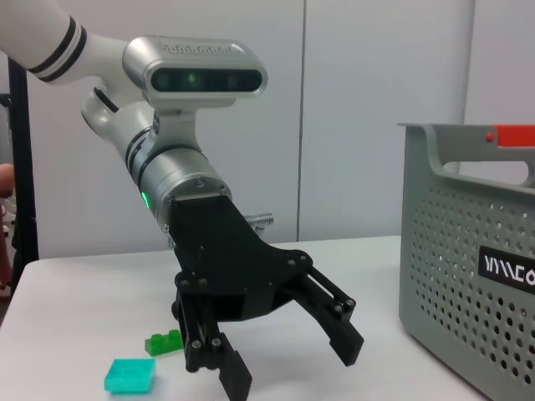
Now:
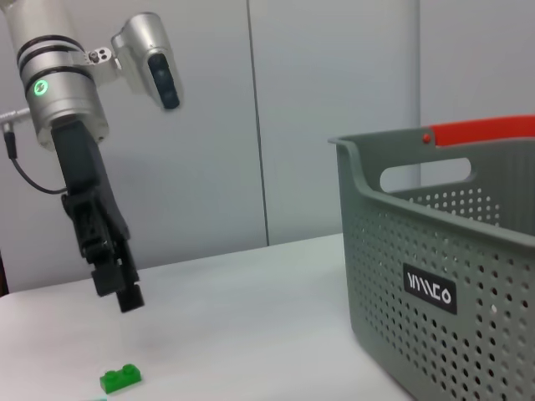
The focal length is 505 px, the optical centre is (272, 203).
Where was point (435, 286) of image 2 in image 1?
[518, 267]
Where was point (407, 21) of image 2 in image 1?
[459, 32]
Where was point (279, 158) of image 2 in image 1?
[318, 155]
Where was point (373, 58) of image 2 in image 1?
[421, 66]
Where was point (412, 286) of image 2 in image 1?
[489, 270]
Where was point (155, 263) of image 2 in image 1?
hidden
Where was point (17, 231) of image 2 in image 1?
[54, 199]
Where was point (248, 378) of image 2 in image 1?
[297, 356]
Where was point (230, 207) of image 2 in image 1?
[264, 199]
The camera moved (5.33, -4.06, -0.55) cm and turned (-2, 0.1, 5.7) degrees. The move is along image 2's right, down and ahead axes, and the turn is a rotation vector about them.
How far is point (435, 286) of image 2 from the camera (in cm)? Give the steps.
In image 1: (518, 267)
Lens distortion: small
Corrected for the turn = (518, 267) rotated by (2, -0.1, -5.7) degrees = (520, 225)
Disparity in x = 520 - 435 = 85 px
Pixels from centre = 520 - 272 = 248 px
Depth = (focal length · move right - pixels from centre · move ahead) / disparity = (505 · 5.33 - 248 · (-0.55)) / 85 = (2691.65 - (-136.4)) / 85 = 2828.05 / 85 = 33.3 cm
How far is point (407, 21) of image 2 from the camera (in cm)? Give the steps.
In image 1: (459, 32)
Lens distortion: small
Corrected for the turn = (459, 32) rotated by (2, -0.1, -5.7) degrees = (441, -6)
Disparity in x = 441 - 407 = 34 px
Pixels from centre = 441 - 272 = 169 px
Depth = (focal length · move right - pixels from centre · move ahead) / disparity = (505 · 5.33 - 169 · (-0.55)) / 34 = (2691.65 - (-92.95)) / 34 = 2784.6 / 34 = 81.9 cm
